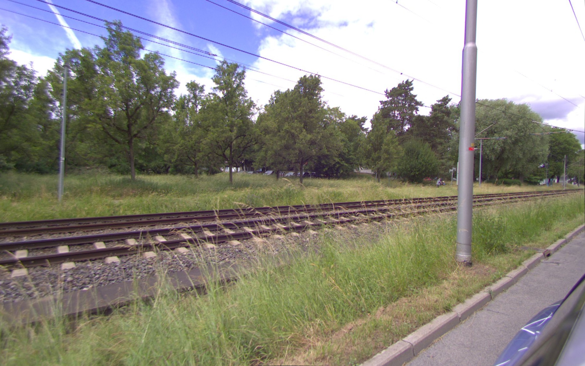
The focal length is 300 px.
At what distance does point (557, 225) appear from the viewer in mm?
9522

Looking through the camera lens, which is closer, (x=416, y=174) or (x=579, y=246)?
(x=579, y=246)

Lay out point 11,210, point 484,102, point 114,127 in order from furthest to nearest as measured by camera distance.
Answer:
point 484,102 > point 114,127 > point 11,210

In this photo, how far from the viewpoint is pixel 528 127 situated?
55541 mm

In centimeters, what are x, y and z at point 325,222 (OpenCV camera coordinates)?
(112, 125, 923)

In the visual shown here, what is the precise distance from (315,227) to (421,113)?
4248cm

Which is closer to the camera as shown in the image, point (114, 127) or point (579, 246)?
point (579, 246)

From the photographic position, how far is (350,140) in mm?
57735

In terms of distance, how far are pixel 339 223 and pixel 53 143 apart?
93.1 feet

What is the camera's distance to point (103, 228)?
8.22 m

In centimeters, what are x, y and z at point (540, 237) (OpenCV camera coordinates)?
(645, 142, 776)

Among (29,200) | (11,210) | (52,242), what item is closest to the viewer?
(52,242)

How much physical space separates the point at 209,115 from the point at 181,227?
15.5 metres

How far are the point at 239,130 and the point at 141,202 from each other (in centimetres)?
1098

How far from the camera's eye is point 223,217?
1063 cm

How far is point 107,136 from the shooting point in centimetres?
1972

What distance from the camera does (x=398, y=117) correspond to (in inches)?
2081

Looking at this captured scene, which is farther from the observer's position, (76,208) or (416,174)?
(416,174)

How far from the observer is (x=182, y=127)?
27.5m

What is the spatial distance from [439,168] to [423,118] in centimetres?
775

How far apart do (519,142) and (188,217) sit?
2615 inches

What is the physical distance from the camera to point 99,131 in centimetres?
1950

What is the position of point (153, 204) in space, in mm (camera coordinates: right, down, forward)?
(-6412, 1116, 14297)
